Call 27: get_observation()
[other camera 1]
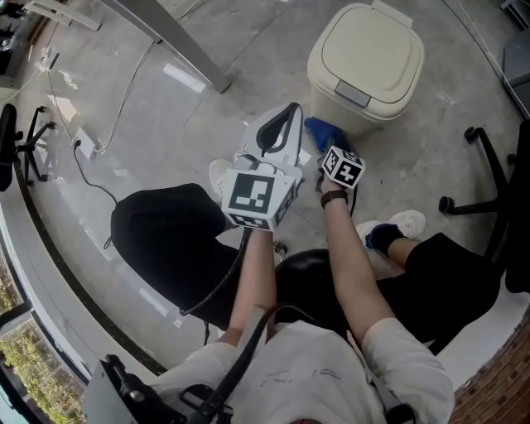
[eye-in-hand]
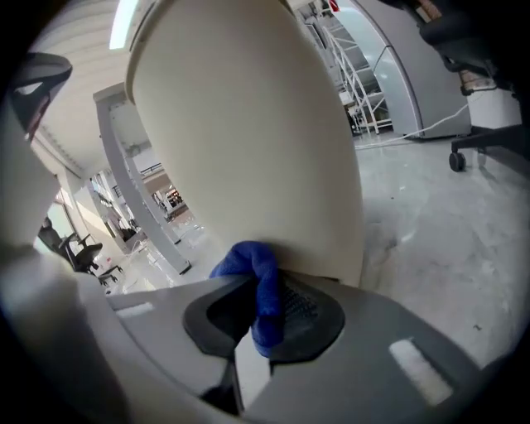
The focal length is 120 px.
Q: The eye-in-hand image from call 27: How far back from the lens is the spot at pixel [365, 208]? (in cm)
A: Approx. 28.9 cm
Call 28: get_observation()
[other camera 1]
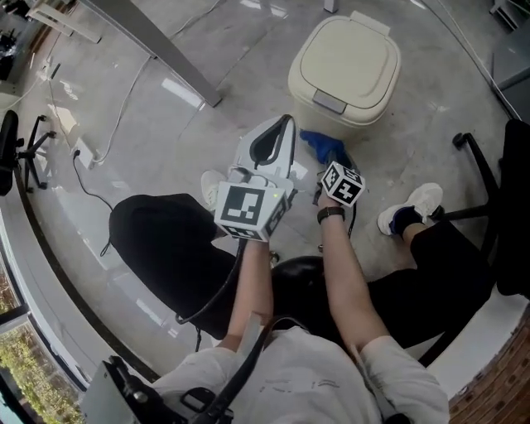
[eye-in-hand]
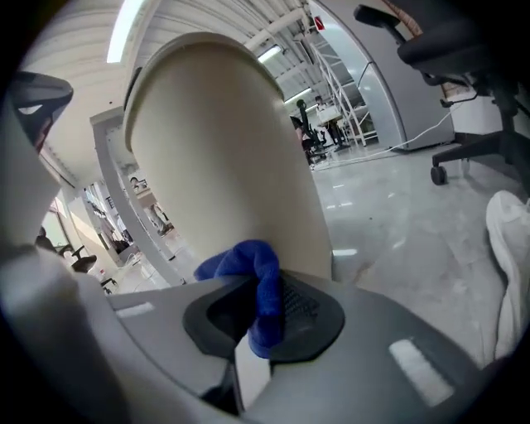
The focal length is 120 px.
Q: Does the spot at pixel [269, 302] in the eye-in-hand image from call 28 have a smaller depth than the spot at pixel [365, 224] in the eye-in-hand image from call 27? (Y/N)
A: Y
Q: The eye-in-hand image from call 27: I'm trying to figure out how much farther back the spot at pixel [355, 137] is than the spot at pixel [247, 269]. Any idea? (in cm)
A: Approx. 184.8 cm
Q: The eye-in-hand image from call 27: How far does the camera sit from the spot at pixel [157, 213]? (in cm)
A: Approx. 66.1 cm
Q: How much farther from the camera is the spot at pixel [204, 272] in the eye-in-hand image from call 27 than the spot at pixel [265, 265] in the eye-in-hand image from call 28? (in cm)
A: 27.1 cm
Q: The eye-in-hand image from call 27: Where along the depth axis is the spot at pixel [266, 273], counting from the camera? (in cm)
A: Approx. 9.4 cm
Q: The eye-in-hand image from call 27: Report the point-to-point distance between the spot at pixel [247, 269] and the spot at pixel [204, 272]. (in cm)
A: Approx. 36.6 cm
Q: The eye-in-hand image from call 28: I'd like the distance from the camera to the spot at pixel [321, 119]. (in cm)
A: Approx. 228.3 cm
